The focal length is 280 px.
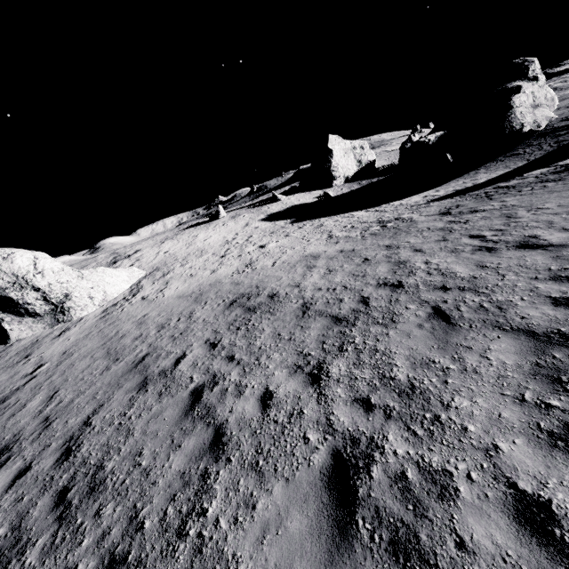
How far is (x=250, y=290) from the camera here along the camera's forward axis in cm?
1289

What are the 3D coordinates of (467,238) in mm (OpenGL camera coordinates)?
(6462, 1619, -10062)

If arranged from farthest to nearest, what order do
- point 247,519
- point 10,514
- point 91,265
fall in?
1. point 91,265
2. point 10,514
3. point 247,519

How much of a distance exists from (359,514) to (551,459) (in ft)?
7.12

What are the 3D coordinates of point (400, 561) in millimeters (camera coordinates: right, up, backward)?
(1137, -2715, -2789)

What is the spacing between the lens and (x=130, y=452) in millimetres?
5738

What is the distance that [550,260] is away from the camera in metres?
6.66

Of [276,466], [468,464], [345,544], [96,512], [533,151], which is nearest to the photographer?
[345,544]

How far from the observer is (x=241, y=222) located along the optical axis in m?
34.4

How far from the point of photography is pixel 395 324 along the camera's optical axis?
6527 mm

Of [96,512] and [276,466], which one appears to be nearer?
[276,466]

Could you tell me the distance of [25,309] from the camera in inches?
633

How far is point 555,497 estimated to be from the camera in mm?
2779

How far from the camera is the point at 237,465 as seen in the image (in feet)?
14.8

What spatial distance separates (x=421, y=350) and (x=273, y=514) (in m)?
3.68

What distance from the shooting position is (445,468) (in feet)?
11.1

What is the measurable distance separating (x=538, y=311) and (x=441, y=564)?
4610 millimetres

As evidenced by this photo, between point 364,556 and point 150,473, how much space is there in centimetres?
387

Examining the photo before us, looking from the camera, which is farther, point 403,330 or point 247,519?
point 403,330

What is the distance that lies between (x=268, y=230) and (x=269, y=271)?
1437 cm

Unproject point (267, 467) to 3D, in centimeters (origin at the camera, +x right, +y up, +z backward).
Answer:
(-26, -275, -429)

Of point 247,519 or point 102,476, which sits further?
point 102,476

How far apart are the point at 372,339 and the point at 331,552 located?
396 centimetres
